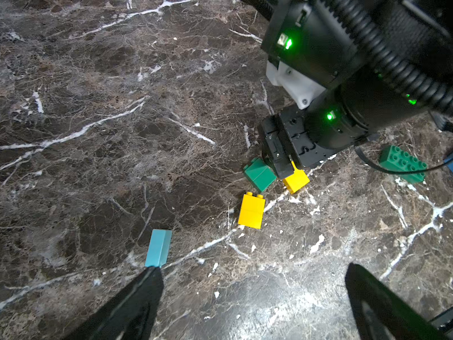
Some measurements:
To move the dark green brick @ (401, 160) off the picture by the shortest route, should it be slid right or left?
right
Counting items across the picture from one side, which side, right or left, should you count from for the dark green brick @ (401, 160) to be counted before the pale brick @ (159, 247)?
right
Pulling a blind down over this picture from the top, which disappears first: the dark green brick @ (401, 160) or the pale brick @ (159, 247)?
the dark green brick
